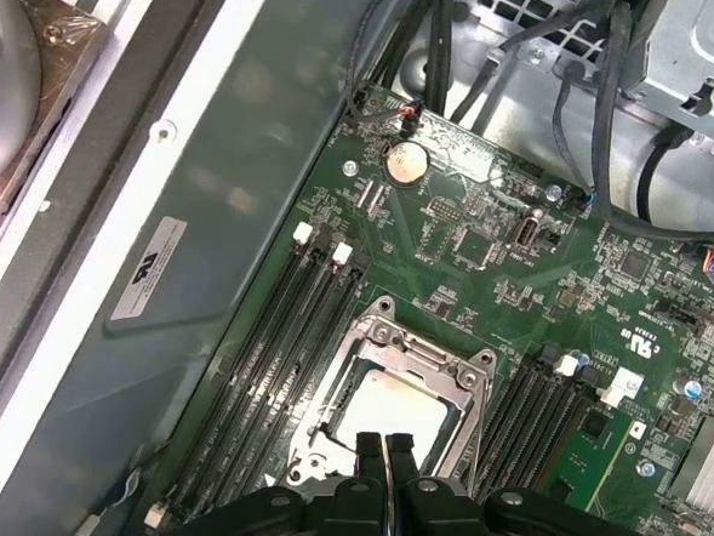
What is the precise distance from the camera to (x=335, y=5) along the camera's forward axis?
0.510 ft

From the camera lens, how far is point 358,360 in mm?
232

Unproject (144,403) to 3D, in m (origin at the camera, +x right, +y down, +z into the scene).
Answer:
(-0.083, 0.053, 0.186)

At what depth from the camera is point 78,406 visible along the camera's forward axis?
0.128 metres

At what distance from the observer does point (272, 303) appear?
0.234 m

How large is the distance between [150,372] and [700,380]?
248 mm

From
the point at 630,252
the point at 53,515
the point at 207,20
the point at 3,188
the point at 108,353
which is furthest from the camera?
the point at 3,188

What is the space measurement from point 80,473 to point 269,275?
0.114 m

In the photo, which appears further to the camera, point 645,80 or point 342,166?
point 342,166

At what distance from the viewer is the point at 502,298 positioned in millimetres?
235

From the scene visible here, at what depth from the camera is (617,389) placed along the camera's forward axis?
9.15 inches

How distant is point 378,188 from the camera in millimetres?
238

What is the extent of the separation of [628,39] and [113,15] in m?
0.260

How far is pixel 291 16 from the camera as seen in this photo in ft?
0.409

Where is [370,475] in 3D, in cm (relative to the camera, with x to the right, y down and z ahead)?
(0.3, 5.4, 12.4)

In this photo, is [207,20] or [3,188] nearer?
[207,20]

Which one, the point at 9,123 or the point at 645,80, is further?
the point at 9,123

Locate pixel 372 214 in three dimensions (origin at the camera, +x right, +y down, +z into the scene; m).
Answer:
(0.008, -0.027, 0.238)

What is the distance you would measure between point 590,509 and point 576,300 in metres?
0.102

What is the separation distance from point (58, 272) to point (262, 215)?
11.9 cm

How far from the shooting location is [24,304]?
0.288 ft

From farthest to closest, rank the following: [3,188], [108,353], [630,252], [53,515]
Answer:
[3,188] > [630,252] > [53,515] > [108,353]

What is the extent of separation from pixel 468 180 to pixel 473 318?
0.223 ft
